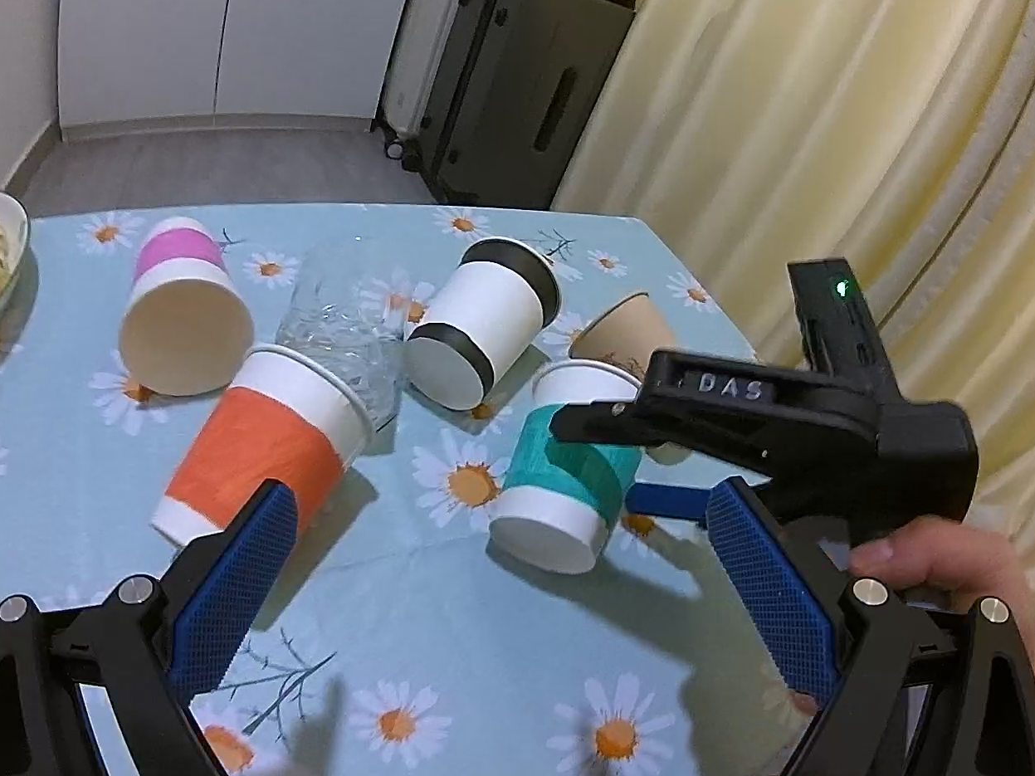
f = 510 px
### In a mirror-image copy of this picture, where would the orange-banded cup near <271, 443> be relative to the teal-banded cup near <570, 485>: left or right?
Right

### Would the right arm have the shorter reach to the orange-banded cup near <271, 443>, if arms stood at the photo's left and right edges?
No

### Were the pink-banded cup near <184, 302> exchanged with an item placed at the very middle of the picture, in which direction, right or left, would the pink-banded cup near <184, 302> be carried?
Right

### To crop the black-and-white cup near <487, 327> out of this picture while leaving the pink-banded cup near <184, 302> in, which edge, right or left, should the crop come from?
Right

